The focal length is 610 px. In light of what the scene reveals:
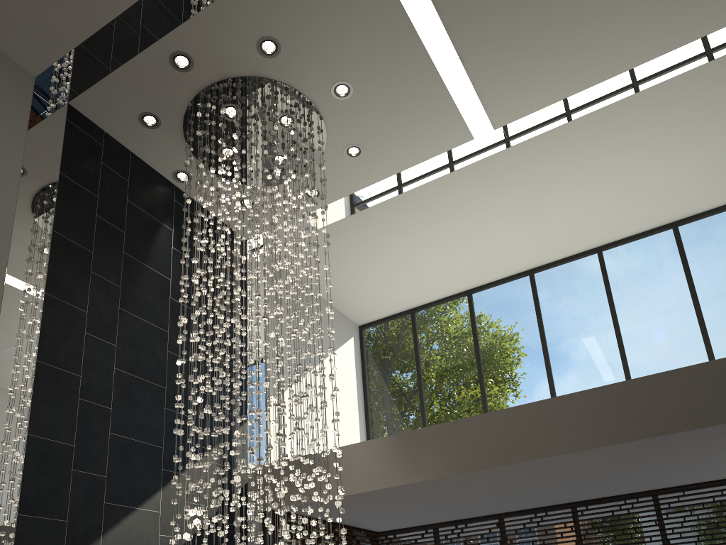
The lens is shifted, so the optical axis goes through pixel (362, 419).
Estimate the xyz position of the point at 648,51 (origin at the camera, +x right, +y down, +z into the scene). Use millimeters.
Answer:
(2375, -3060, 5088)

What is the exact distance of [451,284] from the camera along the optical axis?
27.3ft

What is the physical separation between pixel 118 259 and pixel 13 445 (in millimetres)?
1982

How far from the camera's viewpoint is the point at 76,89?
5.07 metres

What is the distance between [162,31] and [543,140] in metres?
3.54

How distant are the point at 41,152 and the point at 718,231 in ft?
23.0

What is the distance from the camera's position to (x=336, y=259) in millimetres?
7604

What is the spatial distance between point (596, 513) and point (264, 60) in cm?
556

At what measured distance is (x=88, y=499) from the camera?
4523 mm

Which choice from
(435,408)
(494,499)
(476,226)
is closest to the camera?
(494,499)

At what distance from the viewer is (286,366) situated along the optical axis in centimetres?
727

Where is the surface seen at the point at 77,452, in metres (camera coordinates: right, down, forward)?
(-2.11, 0.24, 4.53)

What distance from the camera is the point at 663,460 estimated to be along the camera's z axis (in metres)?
5.41

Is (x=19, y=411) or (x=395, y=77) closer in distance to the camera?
(x=19, y=411)

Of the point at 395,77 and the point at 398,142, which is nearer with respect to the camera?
the point at 395,77

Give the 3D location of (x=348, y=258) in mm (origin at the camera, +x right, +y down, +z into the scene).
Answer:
(-181, -1999, 7607)

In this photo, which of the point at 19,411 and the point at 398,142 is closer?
the point at 19,411

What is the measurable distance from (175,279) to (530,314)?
14.7ft

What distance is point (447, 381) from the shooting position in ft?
27.3

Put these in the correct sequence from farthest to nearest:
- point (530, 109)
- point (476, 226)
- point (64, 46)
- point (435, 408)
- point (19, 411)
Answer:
point (435, 408), point (476, 226), point (530, 109), point (64, 46), point (19, 411)

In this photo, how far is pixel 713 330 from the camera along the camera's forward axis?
6818 millimetres

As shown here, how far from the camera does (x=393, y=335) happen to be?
29.4 ft

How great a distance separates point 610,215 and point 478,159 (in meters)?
2.01
